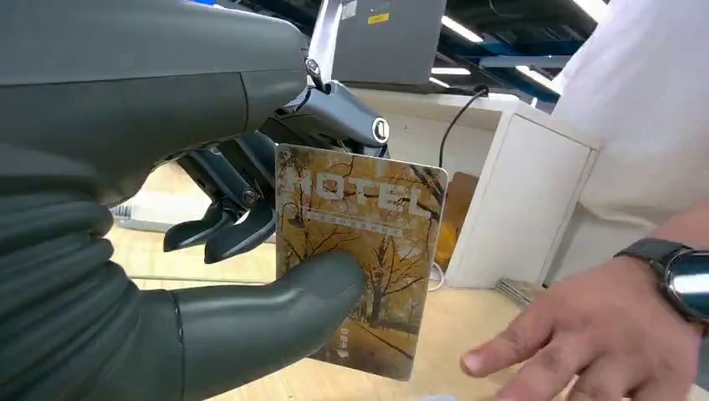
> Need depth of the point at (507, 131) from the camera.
45.5 cm
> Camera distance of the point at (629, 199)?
55.2 cm
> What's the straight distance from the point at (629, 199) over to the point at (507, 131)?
26.4 cm
